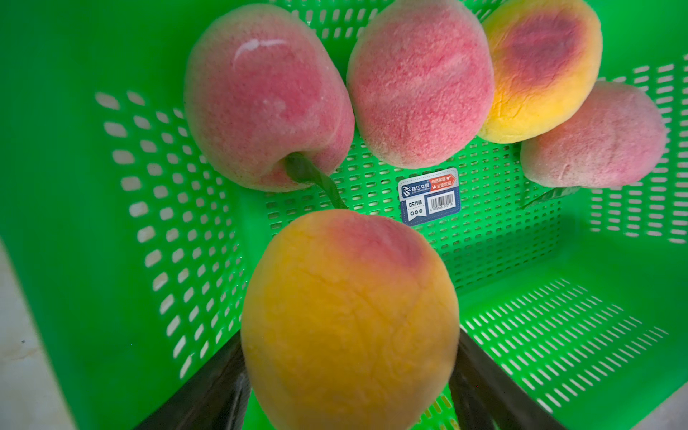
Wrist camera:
<question>Looking at the wrist camera feed, what's the up/down separation between the basket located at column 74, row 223 and the gripper's pointing line?
A) 6 cm down
B) 6 cm up</question>
<answer>B</answer>
<question>Tell me the sideways distance I'd have to cover to line up with the basket.
A) 7 cm right
B) 7 cm left</question>
<answer>B</answer>
<question>left or right of the gripper, the small label?
A) left
B) right</question>
<answer>B</answer>
<question>Robot self-check: advance 25 cm in gripper direction; still short of the small label?
A) Yes
B) No</question>
<answer>B</answer>
